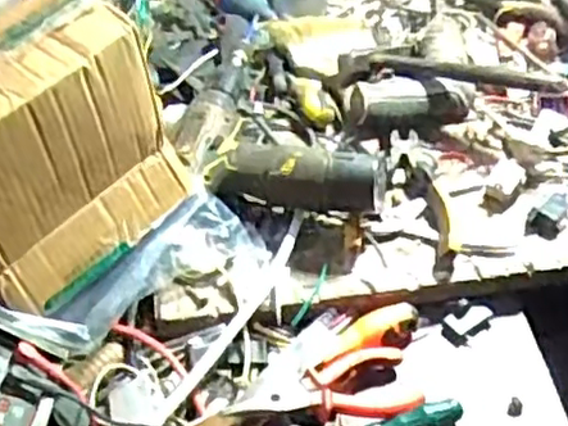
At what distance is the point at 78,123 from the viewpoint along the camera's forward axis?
1.795 feet

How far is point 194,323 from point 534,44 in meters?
0.481

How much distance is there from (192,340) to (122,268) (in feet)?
0.253

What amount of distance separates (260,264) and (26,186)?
197 mm

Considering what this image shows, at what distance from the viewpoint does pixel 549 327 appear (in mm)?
1402

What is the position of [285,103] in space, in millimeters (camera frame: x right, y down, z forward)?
(1, -112, 822)

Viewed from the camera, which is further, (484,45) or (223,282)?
(484,45)

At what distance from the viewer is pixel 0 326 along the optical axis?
563 mm

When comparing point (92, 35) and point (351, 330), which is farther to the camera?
point (351, 330)

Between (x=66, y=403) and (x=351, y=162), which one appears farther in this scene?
(x=351, y=162)

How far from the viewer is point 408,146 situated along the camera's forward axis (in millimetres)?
745

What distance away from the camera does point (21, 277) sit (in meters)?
0.565

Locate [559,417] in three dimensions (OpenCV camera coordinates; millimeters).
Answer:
(190, 141, 577)

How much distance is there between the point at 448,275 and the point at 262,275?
5.70 inches

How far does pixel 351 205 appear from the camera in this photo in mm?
659

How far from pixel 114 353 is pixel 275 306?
0.128 meters

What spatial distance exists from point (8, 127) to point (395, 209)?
1.083 ft

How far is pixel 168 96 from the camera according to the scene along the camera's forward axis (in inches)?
32.87

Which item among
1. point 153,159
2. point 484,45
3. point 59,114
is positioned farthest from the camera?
point 484,45

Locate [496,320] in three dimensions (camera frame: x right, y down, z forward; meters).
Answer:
(0.166, 0.083, 0.646)

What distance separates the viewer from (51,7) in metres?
0.558

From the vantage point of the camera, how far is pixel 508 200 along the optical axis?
0.696 metres

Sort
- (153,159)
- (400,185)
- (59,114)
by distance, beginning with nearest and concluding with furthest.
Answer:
(59,114)
(153,159)
(400,185)
